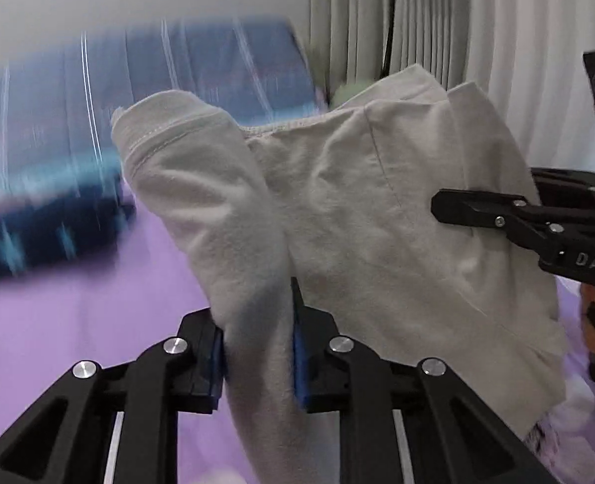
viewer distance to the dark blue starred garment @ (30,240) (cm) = 26.2
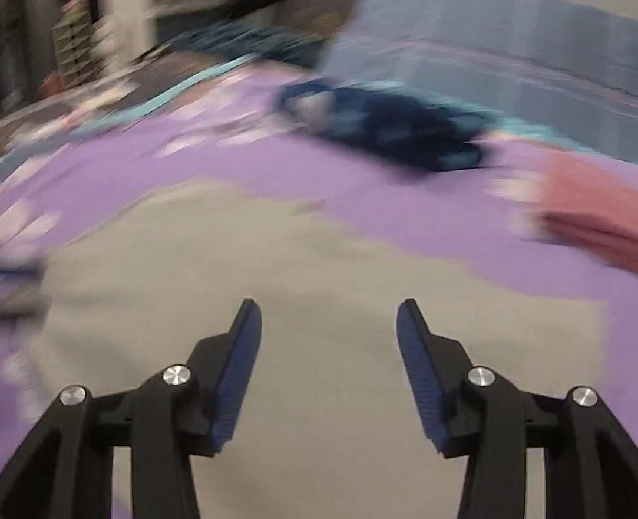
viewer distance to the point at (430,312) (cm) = 27.0
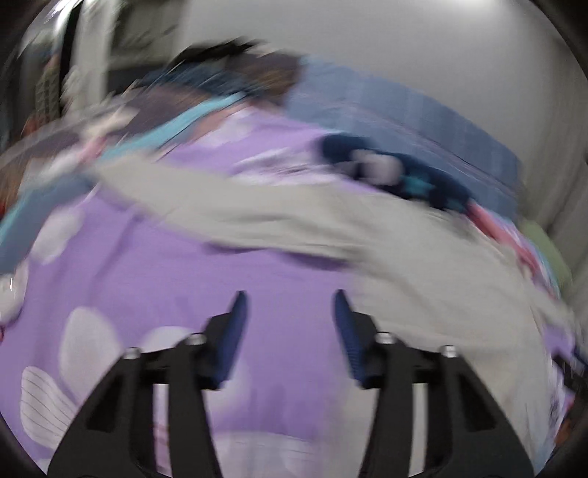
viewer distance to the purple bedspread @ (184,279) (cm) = 18.9
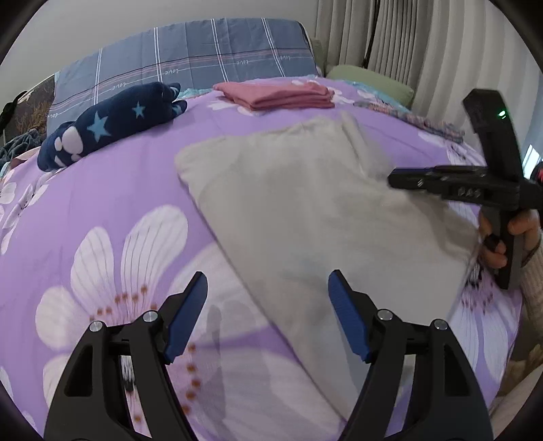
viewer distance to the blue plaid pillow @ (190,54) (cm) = 71.3
